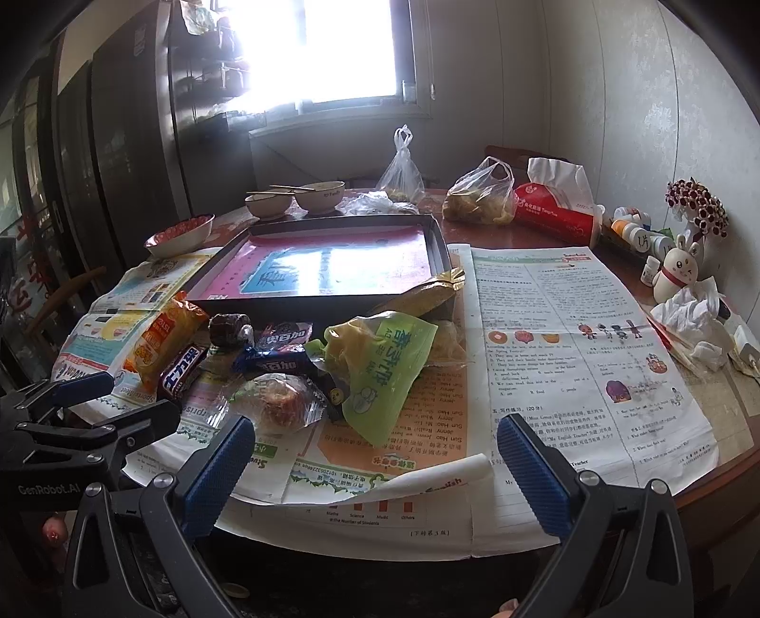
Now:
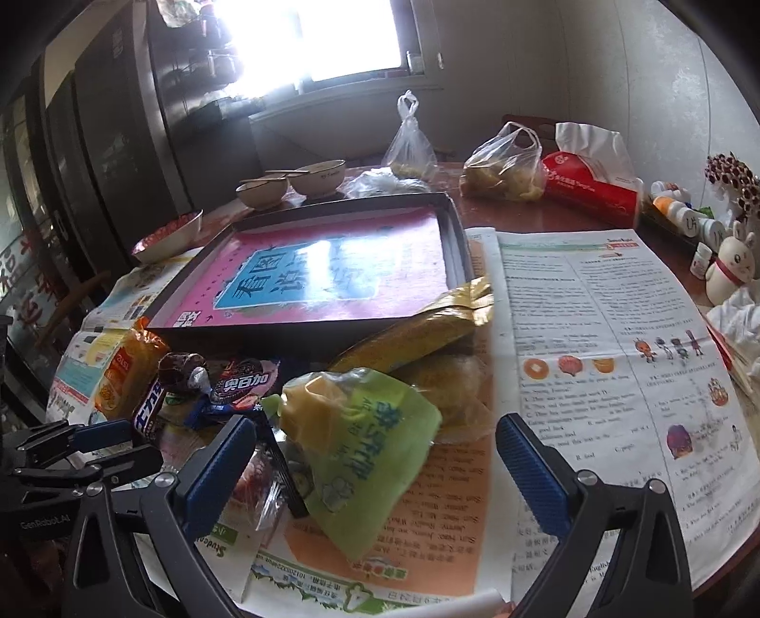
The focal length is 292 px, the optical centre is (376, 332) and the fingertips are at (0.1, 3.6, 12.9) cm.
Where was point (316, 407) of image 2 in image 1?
[356, 335]
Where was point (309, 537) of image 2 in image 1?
[338, 444]
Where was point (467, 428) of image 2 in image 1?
[449, 360]
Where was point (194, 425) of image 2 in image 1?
[238, 370]
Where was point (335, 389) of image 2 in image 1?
[368, 324]
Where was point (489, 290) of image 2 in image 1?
[462, 273]
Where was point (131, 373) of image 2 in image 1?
[171, 335]
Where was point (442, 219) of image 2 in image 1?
[428, 235]
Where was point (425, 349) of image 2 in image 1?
[420, 309]
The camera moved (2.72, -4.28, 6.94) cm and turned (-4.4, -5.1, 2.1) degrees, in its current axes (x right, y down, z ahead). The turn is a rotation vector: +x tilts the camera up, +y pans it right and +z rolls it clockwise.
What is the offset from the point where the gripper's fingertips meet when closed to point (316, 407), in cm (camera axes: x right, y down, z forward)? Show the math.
In image 1: (356, 335)
Lens distortion: small
With the camera's turn undone = (356, 335) rotated by (4.4, 5.1, -2.1) degrees = (382, 313)
Shift in y = 313 - 407 = -94 px
Pixels from centre = 313 - 332 = -19 px
Depth = (focal length × move down - pixels from centre × move ahead) / shift = (292 × (-4.28) - (-19) × 6.94) / (-94) = (-1249.76 - (-131.86)) / (-94) = -1117.9 / (-94) = 11.9 cm
Right of the camera ≈ -2.5 cm
Down from the camera ≈ 3.2 cm
Offset = (right, down, depth) - fingertips = (-2.5, 3.2, 11.9) - (0.1, 3.6, 12.9) = (-2.6, -0.4, -1.0) cm
Between the fingers? maybe
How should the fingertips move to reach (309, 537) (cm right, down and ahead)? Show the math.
In image 1: (338, 444)
Lens distortion: too large to triangulate
Depth by eye ≈ 11.7 cm
Right of the camera ≈ -3.3 cm
Down from the camera ≈ 10.2 cm
Offset = (right, down, depth) - fingertips = (-3.3, 10.2, 11.7) - (0.1, 3.6, 12.9) = (-3.4, 6.6, -1.2) cm
Between the fingers? no
